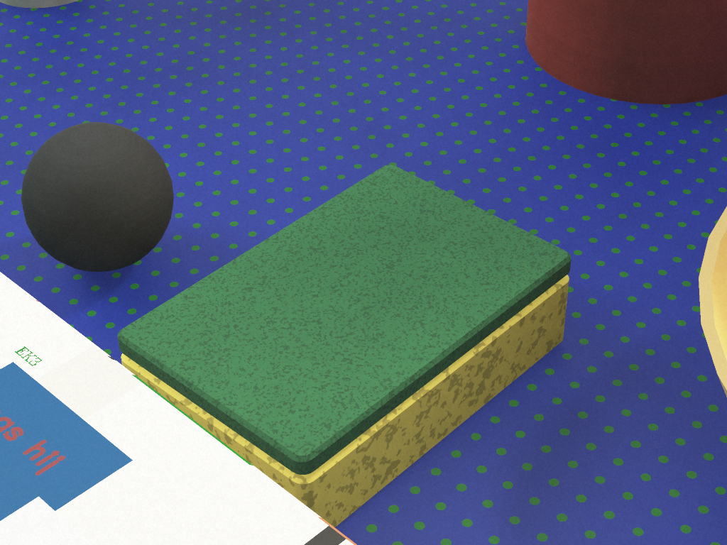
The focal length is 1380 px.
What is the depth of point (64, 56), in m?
0.507
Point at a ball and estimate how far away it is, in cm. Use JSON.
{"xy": [97, 196], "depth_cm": 37.7}
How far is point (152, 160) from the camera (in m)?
0.390
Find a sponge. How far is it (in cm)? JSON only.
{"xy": [356, 336], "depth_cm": 33.5}
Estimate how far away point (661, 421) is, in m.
0.354
